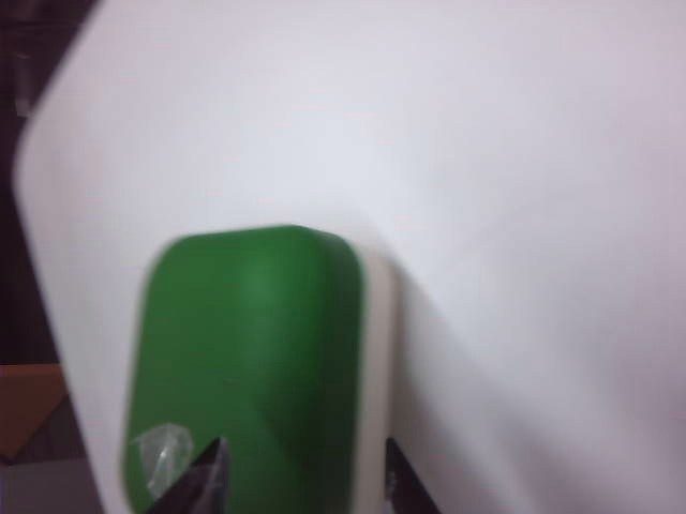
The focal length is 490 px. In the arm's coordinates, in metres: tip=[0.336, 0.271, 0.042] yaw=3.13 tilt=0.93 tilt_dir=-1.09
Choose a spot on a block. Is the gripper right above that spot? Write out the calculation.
Block: pixel (248, 344)
Spot straight below the gripper: (461, 417)
Error right in the image ≈ -0.043 m
Error up in the image ≈ 0.022 m
Image right, in the arm's axes = (cos(yaw), sin(yaw)) = (cos(3.13), sin(3.13)) = (-1.000, 0.012)
Image up, in the arm's axes = (-sin(yaw), cos(yaw)) = (-0.012, -1.000)
Move = error right · image right + error up · image up = -0.043 · (-1.000, 0.012) + 0.022 · (-0.012, -1.000) = (0.043, -0.023) m
New position = tip + move = (0.336, 0.271) + (0.043, -0.023) = (0.379, 0.248) m
Length of the move = √(0.043² + (-0.023)²) = 0.049 m
Lined up (within 0.02 m)? 0.049 ≥ 0.02, so no
